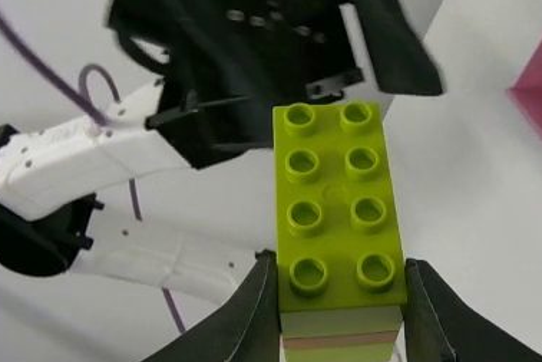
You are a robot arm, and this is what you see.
Operator: How wide is the yellow-green lego @ (339, 239), so I know how far to open the claw in cm? Leave out the unit.
Robot: 3.0
Operator: How far is the yellow-green lego @ (339, 239) from where the picture was taken in cm? Leave out the unit.
Robot: 14.0
